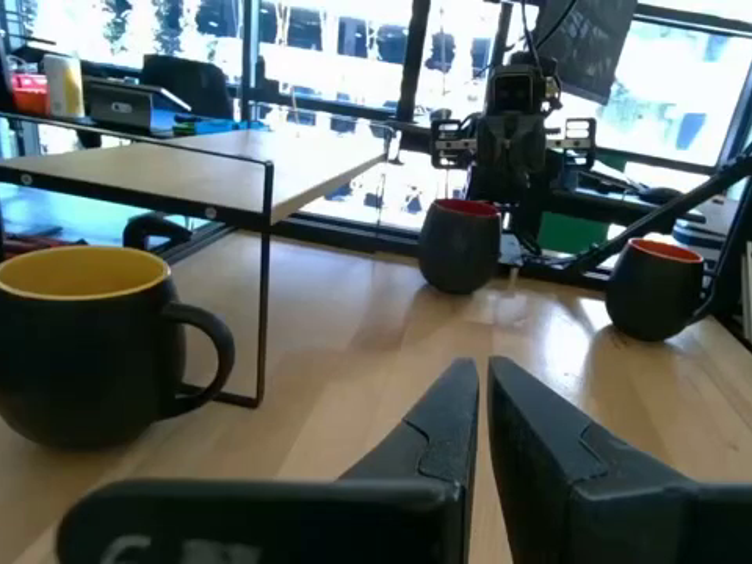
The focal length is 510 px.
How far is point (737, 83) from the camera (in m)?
3.435
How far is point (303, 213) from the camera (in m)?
0.802
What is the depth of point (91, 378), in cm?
27.3
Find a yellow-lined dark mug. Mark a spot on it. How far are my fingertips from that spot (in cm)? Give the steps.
Where the fingertips would meet: pixel (477, 375), depth ~ 11.0 cm
Yellow-lined dark mug: pixel (83, 337), depth ~ 26.6 cm
Forward = object depth - fingertip depth = 26.6 - 11.0 = 15.6 cm
Right of the fingertips ~ -19.3 cm
Down from the fingertips ~ 0.8 cm
Total distance = sqrt(forward**2 + right**2 + down**2) = sqrt(15.6**2 + (-19.3)**2 + 0.8**2) = 24.8 cm
